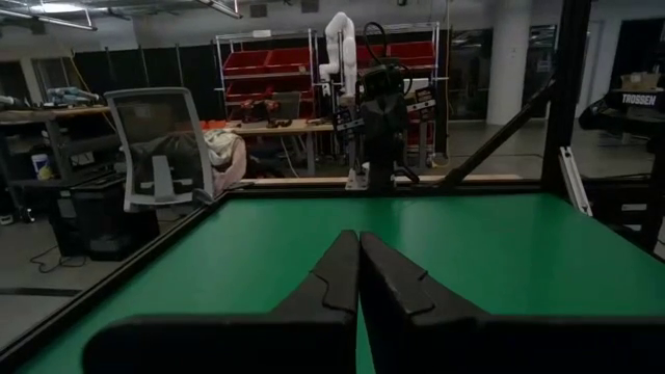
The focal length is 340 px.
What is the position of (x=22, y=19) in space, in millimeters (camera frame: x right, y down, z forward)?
(-3977, -2180, 4255)

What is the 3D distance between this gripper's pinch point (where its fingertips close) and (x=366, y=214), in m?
0.546

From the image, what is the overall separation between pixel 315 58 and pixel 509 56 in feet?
9.213

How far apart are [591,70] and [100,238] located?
5904 millimetres

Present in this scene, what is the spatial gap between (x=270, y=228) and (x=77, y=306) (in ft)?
0.982

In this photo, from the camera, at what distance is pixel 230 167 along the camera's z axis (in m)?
2.028

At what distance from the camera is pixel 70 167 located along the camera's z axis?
3.073 metres

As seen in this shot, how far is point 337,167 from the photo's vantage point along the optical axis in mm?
3375

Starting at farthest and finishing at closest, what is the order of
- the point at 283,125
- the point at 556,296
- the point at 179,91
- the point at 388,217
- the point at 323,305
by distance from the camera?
1. the point at 283,125
2. the point at 179,91
3. the point at 388,217
4. the point at 556,296
5. the point at 323,305

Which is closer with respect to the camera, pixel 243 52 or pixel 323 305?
pixel 323 305

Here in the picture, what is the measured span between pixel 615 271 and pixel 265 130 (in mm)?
2580

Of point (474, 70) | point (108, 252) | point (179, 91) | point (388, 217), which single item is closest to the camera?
point (388, 217)

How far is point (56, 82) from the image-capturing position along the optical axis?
14.224 feet

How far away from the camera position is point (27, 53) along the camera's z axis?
169.87 inches

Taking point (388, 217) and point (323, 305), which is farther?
point (388, 217)

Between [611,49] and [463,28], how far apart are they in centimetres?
195.2

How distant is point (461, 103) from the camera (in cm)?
474.3

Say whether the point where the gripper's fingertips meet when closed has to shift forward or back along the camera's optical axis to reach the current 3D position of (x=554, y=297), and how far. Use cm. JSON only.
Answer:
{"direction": "forward", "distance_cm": 26.9}

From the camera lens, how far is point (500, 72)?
15.054 feet

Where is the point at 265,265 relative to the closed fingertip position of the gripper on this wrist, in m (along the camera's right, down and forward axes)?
(-0.111, 0.090, 0.380)

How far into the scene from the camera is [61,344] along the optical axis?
13.94 inches

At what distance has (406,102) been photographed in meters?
0.578

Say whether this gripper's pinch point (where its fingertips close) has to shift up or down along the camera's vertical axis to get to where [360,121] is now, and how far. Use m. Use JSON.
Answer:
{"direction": "up", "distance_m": 0.138}

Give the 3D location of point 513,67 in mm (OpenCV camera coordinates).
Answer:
(2438, -1686, 4554)

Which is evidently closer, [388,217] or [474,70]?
[388,217]

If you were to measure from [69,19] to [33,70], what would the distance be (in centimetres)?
80.5

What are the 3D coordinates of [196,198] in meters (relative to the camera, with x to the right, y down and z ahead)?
(-0.303, 0.018, 0.737)
